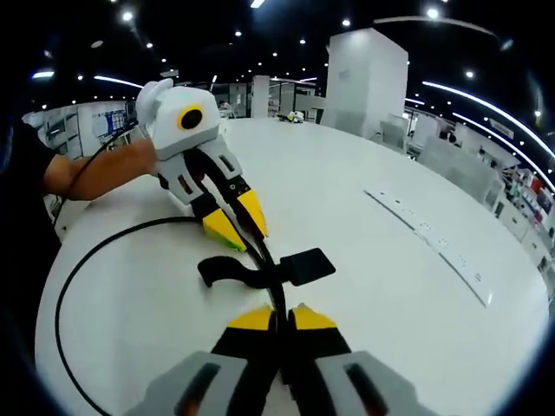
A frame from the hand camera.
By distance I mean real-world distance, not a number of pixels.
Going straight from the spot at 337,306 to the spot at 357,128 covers 109.4 inches.
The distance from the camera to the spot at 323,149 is 21.5 inches.
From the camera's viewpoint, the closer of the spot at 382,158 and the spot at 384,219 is the spot at 384,219.
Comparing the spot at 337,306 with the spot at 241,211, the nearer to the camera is the spot at 337,306.
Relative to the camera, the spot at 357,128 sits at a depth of 89.0 inches.
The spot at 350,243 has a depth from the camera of 7.7 inches.
